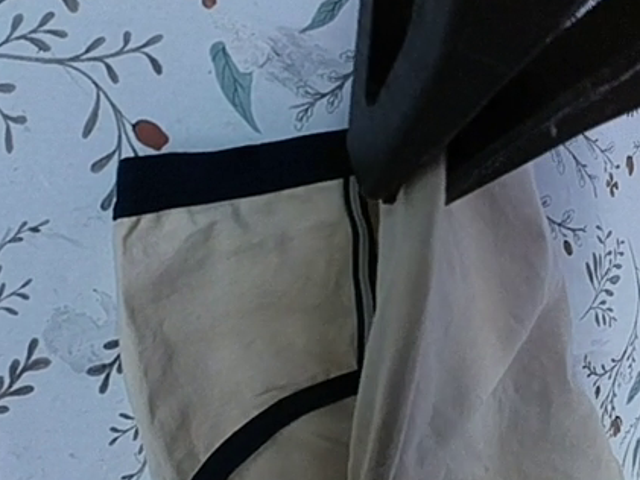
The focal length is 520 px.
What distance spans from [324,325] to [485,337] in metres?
0.06

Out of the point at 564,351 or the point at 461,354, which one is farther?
the point at 564,351

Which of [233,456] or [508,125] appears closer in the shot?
[508,125]

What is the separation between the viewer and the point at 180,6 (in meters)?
0.15

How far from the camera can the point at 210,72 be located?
0.15 meters

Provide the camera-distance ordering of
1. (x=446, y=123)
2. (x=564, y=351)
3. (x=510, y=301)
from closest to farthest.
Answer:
(x=446, y=123)
(x=510, y=301)
(x=564, y=351)

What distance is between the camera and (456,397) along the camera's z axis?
16.0cm

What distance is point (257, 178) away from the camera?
154 millimetres

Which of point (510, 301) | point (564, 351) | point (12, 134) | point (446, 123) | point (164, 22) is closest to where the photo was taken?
point (446, 123)

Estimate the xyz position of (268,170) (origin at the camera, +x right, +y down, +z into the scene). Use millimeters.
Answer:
(-16, -21, 156)

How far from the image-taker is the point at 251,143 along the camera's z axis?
0.16 m

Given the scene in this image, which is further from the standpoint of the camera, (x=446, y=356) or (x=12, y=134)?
(x=446, y=356)

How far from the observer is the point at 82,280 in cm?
13.1

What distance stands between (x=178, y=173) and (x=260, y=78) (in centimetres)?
4.2

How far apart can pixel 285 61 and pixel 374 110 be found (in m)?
0.10

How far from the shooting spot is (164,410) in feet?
0.44

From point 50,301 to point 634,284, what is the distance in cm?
26.8

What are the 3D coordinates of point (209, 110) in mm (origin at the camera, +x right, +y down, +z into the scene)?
(-34, -39, 151)

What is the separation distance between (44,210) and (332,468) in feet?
0.38

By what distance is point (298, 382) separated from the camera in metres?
0.15

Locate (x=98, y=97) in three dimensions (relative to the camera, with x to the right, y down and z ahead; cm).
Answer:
(-6.4, -4.1, 13.7)

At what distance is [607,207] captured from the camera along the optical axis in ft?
0.77

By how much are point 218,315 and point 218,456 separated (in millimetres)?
42
